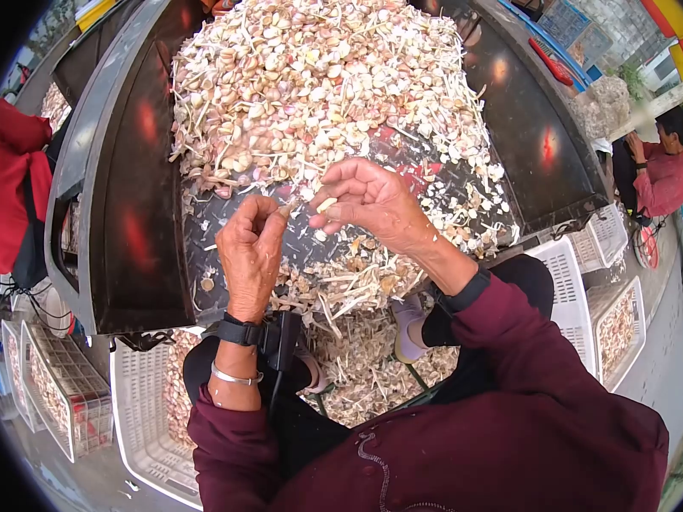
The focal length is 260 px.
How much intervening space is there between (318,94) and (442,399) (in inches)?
22.70

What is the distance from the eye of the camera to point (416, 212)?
26.7 cm

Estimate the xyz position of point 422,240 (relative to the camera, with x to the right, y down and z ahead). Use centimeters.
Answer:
(8.6, -1.7, 27.1)

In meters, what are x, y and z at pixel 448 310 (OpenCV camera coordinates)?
(0.143, 0.074, 0.330)

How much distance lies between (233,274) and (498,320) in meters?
0.305

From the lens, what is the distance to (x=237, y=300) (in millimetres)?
258

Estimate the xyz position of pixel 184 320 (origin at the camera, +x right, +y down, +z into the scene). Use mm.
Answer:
(-251, 101, 355)

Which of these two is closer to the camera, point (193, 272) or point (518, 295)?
point (518, 295)

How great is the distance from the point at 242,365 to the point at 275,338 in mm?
49

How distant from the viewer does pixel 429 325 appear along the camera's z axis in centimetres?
57.7

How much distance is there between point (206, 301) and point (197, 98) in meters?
0.360

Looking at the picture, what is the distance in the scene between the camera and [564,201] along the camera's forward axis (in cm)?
33.5

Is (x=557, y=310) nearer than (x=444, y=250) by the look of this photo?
No

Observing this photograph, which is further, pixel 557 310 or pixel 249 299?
pixel 557 310

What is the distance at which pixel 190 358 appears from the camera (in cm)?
31.6

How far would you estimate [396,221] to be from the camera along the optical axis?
262mm

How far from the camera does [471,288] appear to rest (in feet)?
0.894

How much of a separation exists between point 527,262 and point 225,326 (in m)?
0.452

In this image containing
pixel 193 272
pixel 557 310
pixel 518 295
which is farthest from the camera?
pixel 557 310

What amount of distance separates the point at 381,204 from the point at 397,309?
542 millimetres

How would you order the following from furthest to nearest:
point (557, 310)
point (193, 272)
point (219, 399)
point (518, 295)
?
1. point (557, 310)
2. point (193, 272)
3. point (518, 295)
4. point (219, 399)

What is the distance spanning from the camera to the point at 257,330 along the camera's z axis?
0.267m

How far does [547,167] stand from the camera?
34.9cm
